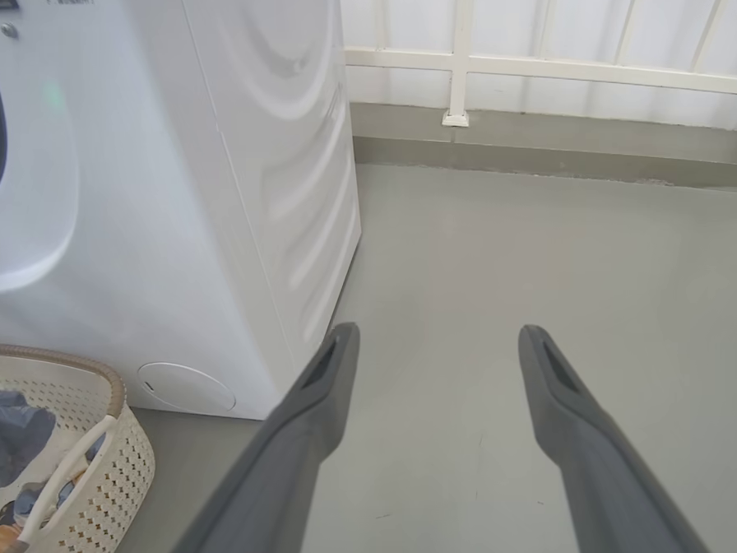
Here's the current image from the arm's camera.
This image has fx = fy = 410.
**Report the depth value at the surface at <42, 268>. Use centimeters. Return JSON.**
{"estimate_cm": 37.2}

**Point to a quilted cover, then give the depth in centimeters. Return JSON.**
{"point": null, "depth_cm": null}

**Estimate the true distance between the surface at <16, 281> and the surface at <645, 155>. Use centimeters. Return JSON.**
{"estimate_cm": 106.6}

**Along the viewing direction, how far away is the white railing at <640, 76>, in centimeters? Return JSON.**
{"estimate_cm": 82.7}

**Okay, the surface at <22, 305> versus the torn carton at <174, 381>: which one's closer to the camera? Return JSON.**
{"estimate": null}

